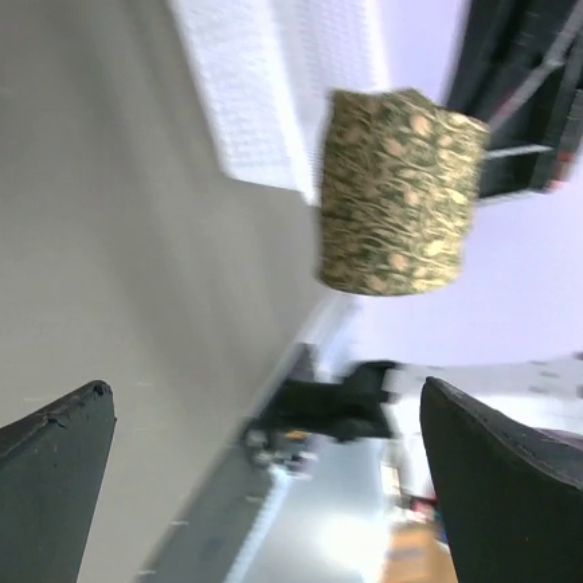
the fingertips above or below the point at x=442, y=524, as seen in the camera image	above
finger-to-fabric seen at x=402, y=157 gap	9 centimetres
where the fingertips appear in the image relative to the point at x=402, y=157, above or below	below
